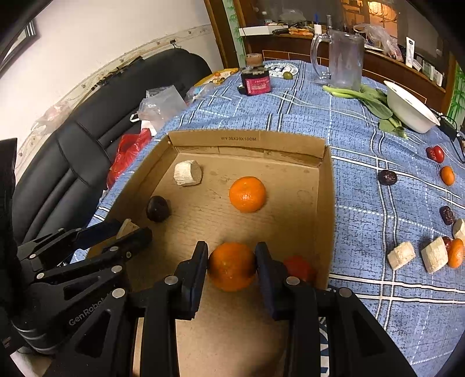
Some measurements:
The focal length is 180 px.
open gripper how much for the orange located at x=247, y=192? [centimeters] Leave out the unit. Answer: 3.3
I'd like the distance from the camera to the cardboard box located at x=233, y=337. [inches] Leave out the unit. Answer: 4.3
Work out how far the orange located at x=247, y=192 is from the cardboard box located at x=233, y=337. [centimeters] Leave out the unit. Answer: 12.2
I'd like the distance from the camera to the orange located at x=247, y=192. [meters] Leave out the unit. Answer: 0.153
